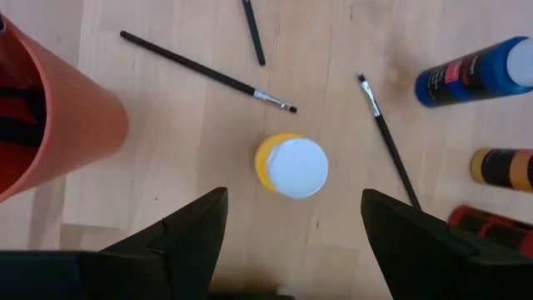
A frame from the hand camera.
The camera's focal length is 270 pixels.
After swapping the orange cup @ (50,125) with the blue bottle @ (475,74), is the orange cup @ (50,125) on the right or left side of the blue bottle @ (475,74), as seen by the camera?
right

If the blue bottle @ (475,74) were perfectly sharp in this shot, would any blur on the small yellow paint bottle @ (291,167) come from it being behind the focus or in front of the focus?
in front of the focus

True or false: from the camera, it is false that the small yellow paint bottle @ (291,167) is left of the orange cup @ (50,125)?
true

If this image were spun half a turn, would the gripper appear right of the blue bottle @ (475,74)?
yes

If the blue bottle @ (475,74) and the small yellow paint bottle @ (291,167) were towed in a line straight toward the camera, would the blue bottle @ (475,74) be in front?
no

If the arm slides the thin dark-handled paintbrush @ (204,71) to the right in the image, does that move it away from or toward the small yellow paint bottle @ (291,167)?
toward

